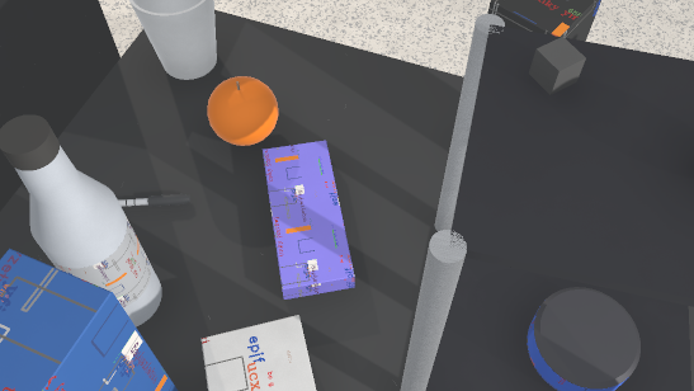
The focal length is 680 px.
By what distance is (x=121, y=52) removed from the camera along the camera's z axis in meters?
1.661

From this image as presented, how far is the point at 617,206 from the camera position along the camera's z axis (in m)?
0.356

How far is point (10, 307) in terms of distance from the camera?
377 millimetres

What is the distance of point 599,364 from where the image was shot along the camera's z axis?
1.729ft

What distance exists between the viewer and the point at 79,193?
0.458 m

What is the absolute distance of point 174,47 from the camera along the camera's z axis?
696 mm

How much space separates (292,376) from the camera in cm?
50.4

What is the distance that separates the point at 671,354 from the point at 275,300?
1.113 feet

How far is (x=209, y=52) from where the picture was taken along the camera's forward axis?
0.729 metres

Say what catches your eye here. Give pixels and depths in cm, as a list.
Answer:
- box (60, 368): 36.0 cm
- can (582, 343): 53.6 cm
- block (556, 65): 38.3 cm

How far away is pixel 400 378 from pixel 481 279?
11.4 centimetres

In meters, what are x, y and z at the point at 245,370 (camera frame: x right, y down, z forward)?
(-0.074, 0.127, 0.507)

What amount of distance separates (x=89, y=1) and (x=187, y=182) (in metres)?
0.353

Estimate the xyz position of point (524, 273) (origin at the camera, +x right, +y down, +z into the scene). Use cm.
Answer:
(15.9, 7.0, 60.8)
